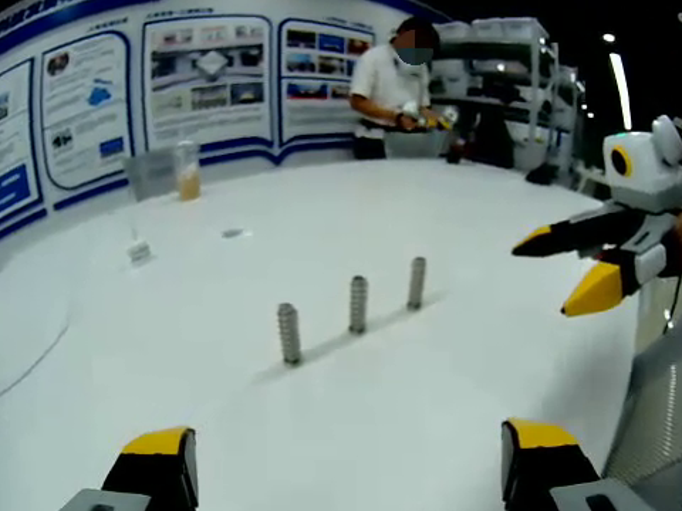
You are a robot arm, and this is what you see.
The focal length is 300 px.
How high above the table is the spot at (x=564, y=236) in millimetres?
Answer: roughly 112 mm
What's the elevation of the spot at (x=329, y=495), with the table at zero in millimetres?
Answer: roughly 0 mm
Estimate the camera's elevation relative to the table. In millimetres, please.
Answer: roughly 189 mm
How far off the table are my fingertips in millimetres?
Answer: roughly 78 mm
